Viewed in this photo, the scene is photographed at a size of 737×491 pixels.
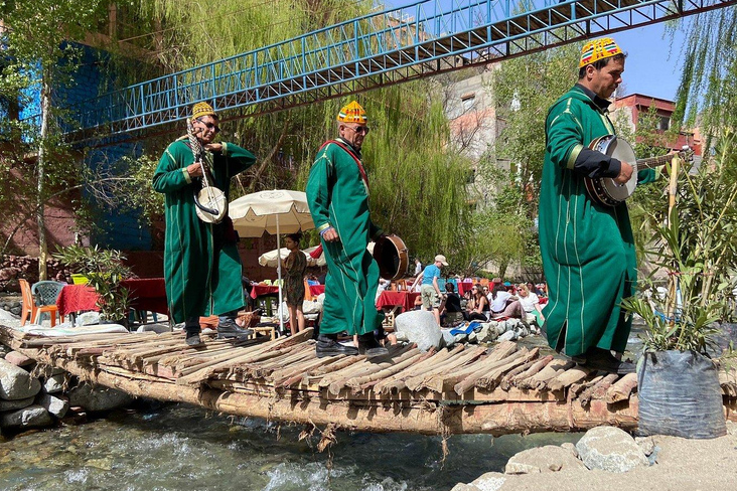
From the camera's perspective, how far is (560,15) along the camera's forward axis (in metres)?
9.40

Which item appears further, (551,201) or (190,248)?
(190,248)

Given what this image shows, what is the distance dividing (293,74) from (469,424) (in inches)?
443

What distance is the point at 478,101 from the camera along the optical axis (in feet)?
100

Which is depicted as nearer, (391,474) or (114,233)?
(391,474)

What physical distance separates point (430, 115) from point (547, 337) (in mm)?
14690

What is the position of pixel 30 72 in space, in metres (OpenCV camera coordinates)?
(-6.80, -3.47, 12.86)

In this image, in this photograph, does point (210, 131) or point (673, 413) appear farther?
point (210, 131)

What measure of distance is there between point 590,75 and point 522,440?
3387mm

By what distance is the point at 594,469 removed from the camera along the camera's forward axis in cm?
309

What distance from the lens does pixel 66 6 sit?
12.0 meters

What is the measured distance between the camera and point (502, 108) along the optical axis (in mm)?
27569

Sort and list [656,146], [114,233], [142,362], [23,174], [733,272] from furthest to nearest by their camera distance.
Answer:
[656,146]
[114,233]
[23,174]
[142,362]
[733,272]

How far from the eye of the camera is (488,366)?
14.0 ft

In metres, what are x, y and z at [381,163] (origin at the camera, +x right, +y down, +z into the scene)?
(0.33, -2.17, 16.88)

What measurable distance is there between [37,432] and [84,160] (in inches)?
386

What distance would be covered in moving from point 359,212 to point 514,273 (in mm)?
24347

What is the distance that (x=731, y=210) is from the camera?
3.31 m

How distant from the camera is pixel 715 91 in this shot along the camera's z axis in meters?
10.2

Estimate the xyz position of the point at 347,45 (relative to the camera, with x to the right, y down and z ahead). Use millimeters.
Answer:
(-438, -4252, 13570)

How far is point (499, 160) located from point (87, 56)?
15760mm

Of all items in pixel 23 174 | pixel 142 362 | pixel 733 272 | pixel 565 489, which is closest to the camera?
pixel 565 489

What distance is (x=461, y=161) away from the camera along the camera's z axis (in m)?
18.6
